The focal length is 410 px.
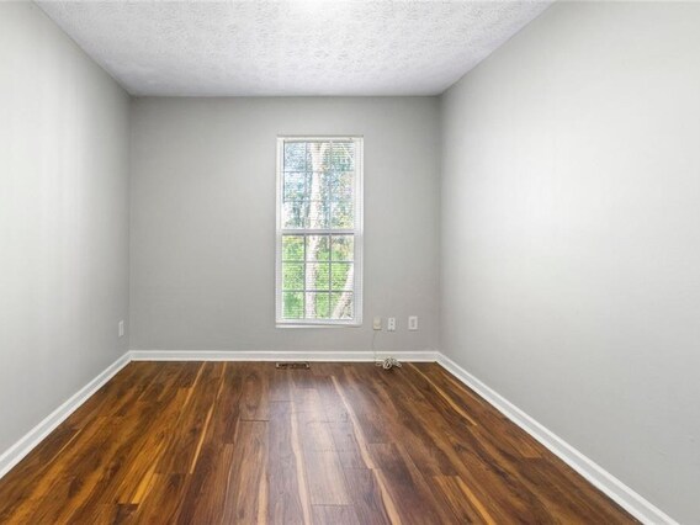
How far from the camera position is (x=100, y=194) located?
123 inches

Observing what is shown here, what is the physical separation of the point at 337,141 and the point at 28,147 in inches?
96.8

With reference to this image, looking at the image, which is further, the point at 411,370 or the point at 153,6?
the point at 411,370

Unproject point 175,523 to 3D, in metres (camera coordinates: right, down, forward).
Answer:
(-0.70, 1.05, 1.61)

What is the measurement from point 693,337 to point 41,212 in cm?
321

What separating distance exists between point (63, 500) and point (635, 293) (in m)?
2.64

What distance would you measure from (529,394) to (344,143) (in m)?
2.67

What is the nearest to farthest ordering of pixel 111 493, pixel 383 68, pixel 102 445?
pixel 111 493 < pixel 102 445 < pixel 383 68

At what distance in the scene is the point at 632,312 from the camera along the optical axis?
1836 millimetres

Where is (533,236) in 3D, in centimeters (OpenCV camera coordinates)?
(111, -16, 254)

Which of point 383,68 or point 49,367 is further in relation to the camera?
point 383,68

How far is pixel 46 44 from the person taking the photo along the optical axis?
2365mm

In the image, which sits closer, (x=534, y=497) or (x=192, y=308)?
(x=534, y=497)

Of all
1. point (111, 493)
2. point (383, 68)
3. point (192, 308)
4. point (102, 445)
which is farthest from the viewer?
point (192, 308)

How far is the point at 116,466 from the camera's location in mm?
2005

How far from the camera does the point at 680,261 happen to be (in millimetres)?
1621

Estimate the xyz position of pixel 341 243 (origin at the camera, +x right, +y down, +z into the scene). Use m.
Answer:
(-0.08, -0.19, 3.97)

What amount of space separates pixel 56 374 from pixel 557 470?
2.93 meters

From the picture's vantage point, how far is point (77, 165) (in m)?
2.74

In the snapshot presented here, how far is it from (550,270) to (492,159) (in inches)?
40.1

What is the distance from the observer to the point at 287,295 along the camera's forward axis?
12.9 ft

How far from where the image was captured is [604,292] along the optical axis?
198 cm

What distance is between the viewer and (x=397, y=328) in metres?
3.97
